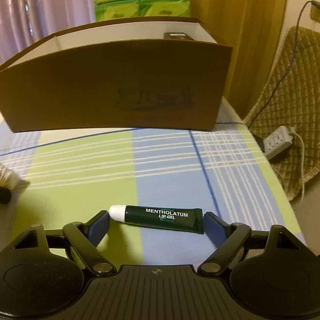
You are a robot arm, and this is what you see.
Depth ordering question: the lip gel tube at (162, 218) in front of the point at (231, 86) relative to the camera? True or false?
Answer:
True.
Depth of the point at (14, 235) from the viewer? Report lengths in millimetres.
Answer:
Roughly 140 mm.
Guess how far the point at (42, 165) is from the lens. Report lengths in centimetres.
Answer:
20.4 cm, roughly.
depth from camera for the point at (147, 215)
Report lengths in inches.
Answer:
I'd estimate 5.4 in.
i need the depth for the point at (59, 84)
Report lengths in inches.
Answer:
Its depth is about 7.3 in.
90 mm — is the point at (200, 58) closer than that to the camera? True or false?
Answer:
False.
